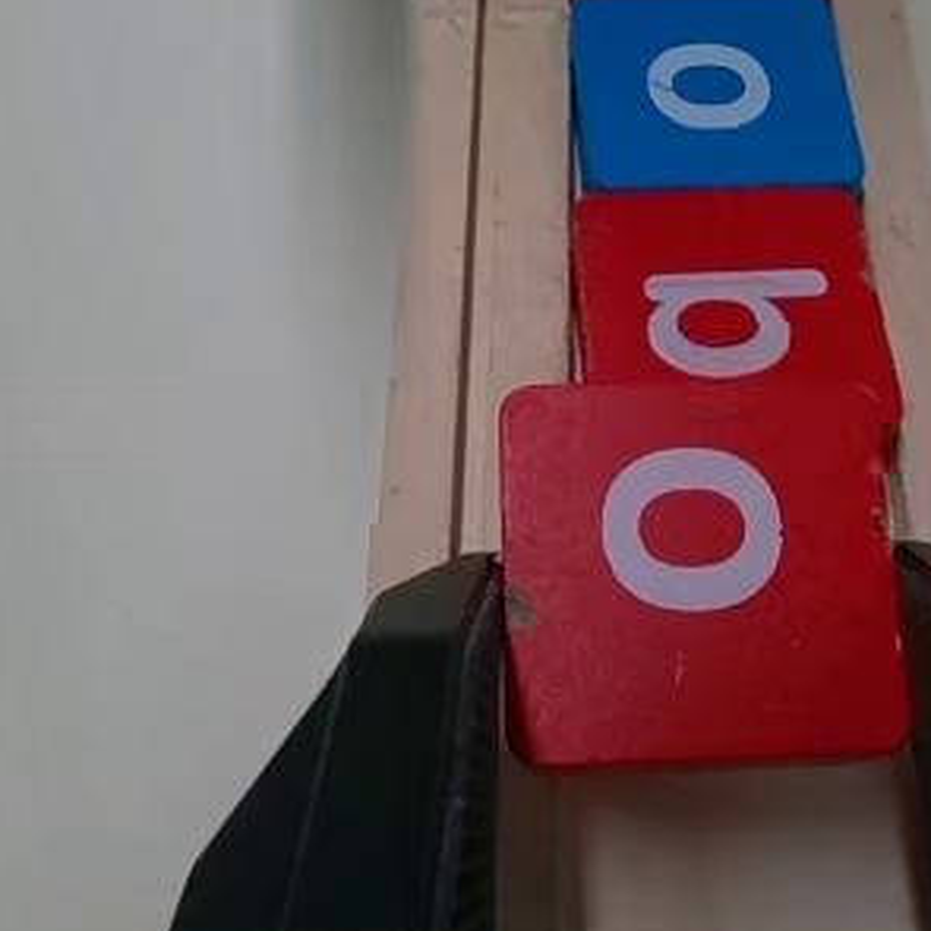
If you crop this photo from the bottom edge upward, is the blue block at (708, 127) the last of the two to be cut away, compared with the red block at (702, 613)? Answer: Yes
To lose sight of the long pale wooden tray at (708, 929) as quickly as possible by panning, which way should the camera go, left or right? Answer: Left
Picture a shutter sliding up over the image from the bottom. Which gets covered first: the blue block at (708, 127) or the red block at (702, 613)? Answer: The red block
